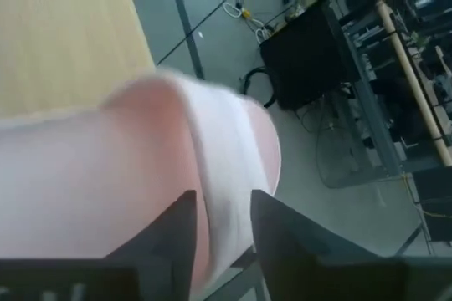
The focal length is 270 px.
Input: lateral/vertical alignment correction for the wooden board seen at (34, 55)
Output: Translate 18.5 centimeters to the left and 5.2 centimeters up.
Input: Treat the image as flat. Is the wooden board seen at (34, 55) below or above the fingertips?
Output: In the image, the wooden board seen at (34, 55) is above the fingertips.
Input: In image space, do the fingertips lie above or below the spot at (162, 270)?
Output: The fingertips appear above the spot at (162, 270) in the camera image.
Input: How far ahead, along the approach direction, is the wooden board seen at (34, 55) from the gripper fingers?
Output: 20.3 centimeters.
